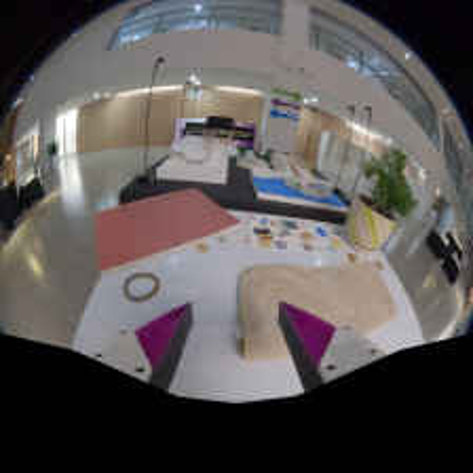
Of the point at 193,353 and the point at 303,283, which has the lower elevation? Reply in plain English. It's the point at 193,353.
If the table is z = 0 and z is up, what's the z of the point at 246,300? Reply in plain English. Its height is 1.8 centimeters.
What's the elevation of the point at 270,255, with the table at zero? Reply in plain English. It's 0.0 centimeters up.
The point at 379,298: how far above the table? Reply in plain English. It's 1.8 centimeters up.
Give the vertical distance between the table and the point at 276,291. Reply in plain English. It's 2.1 centimeters up.
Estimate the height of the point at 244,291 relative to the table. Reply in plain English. Its height is 1.5 centimeters.
